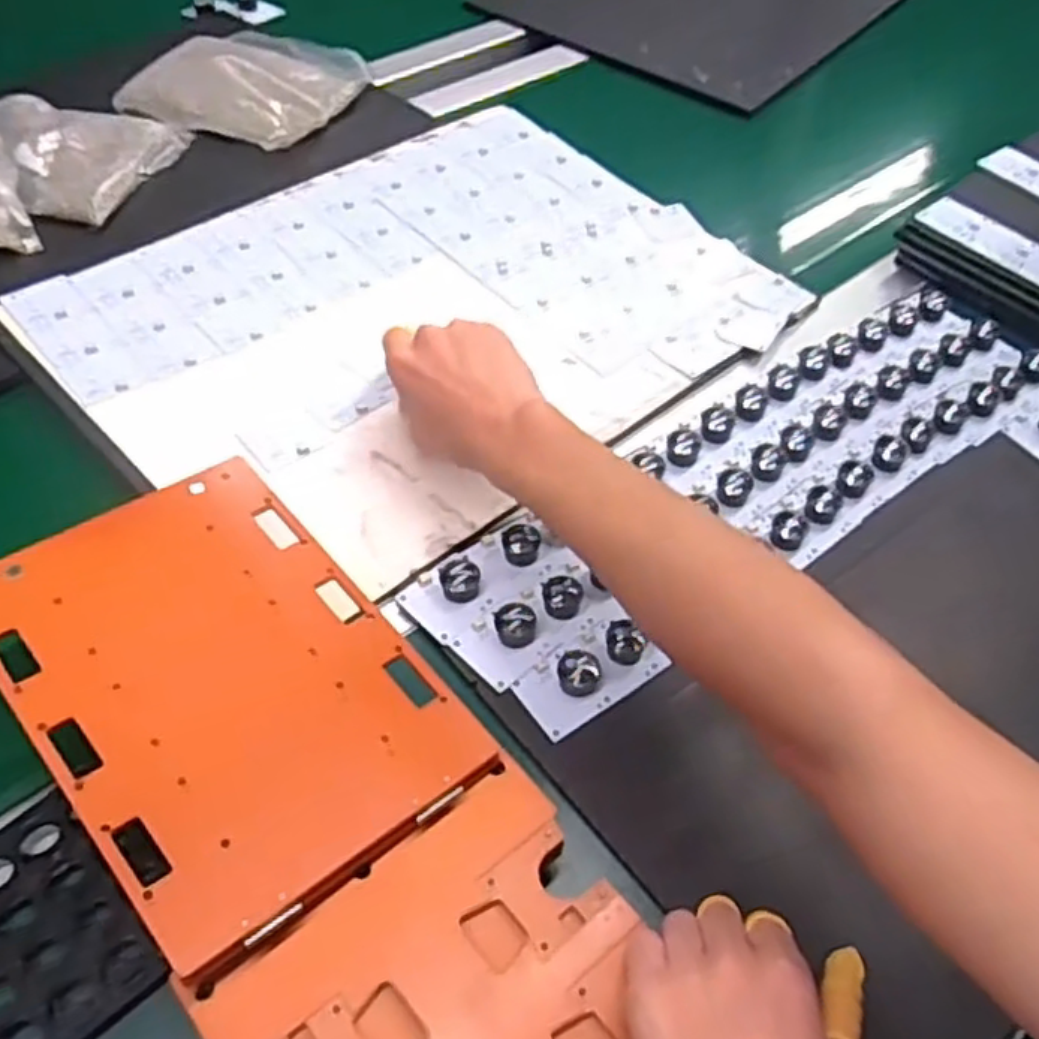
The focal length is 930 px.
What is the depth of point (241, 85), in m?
0.821
